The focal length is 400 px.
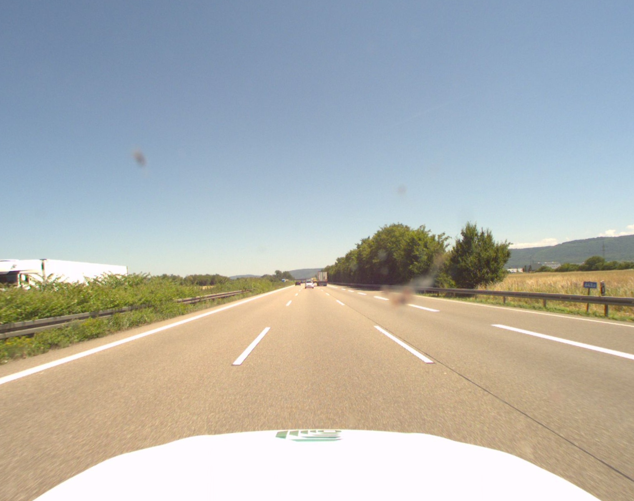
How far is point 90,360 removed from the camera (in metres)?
7.89

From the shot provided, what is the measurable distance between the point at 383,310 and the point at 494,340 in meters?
10.6

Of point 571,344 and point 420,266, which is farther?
point 420,266

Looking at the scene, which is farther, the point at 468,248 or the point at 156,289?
the point at 468,248

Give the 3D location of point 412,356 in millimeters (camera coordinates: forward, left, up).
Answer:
(7913, -1882, -2062)

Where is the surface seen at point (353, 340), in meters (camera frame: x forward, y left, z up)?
(10.08, -0.90, -2.23)

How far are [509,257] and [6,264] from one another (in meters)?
37.8

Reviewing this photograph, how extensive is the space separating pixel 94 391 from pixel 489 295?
2809 cm

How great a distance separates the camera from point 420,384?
578 cm

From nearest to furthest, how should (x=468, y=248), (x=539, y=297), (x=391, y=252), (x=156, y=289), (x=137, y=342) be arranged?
(x=137, y=342) < (x=156, y=289) < (x=539, y=297) < (x=468, y=248) < (x=391, y=252)

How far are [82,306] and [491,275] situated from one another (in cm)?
2861

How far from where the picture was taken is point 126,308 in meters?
14.2

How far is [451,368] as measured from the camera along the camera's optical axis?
6.78 metres

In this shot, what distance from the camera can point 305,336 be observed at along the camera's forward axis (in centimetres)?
1098

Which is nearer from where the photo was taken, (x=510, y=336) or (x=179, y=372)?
(x=179, y=372)

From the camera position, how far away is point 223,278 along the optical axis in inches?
1490

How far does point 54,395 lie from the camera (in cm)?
534

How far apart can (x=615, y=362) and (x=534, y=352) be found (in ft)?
4.35

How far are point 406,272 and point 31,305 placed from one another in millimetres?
43458

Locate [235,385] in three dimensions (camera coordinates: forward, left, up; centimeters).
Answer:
(592, 122, -200)

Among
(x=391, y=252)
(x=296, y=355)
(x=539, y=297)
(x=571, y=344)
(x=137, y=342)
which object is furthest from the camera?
(x=391, y=252)

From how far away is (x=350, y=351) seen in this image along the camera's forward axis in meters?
8.57

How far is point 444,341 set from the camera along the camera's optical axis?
979 cm
